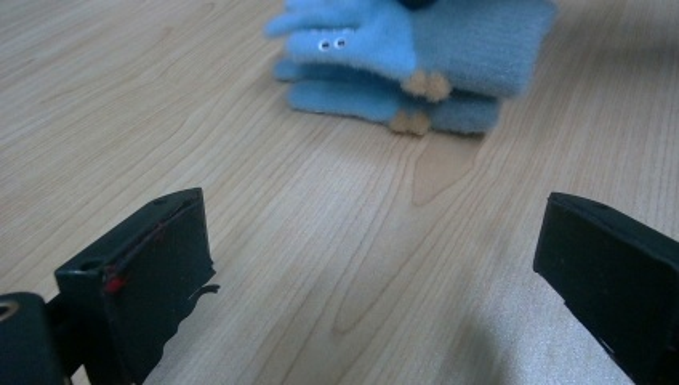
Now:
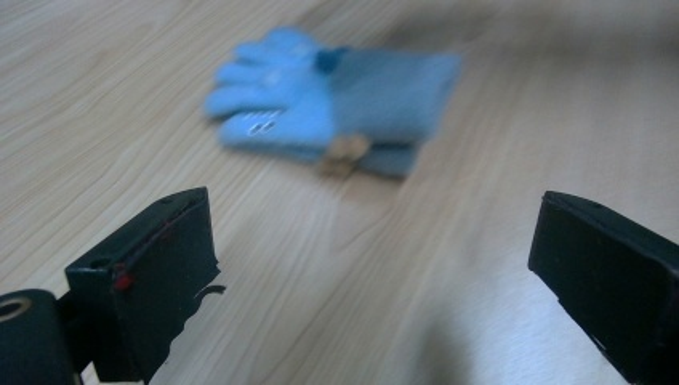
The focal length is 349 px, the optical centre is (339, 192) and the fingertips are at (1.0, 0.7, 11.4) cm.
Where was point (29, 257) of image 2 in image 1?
[103, 208]
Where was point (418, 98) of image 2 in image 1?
[511, 42]
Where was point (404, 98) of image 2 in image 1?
[495, 38]
